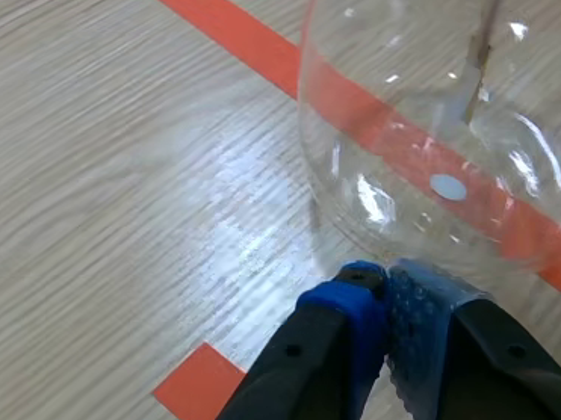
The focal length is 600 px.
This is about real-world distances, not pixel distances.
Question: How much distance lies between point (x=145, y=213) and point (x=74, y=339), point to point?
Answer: 4.4cm

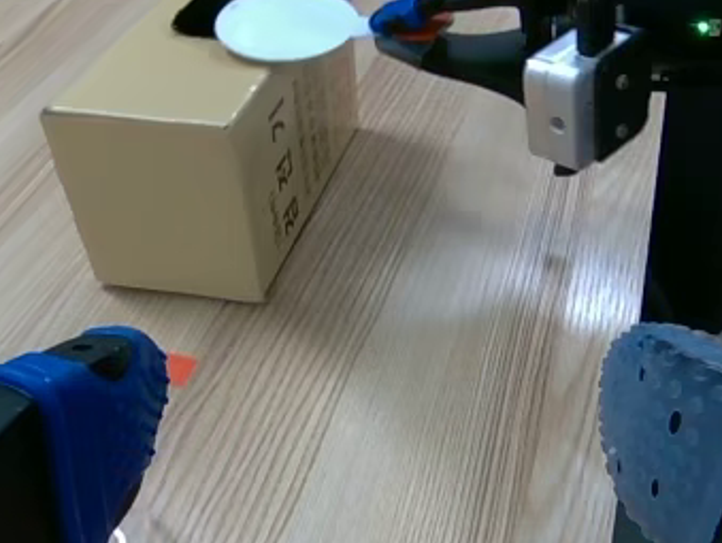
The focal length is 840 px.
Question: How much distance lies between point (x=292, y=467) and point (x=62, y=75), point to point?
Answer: 42.2cm

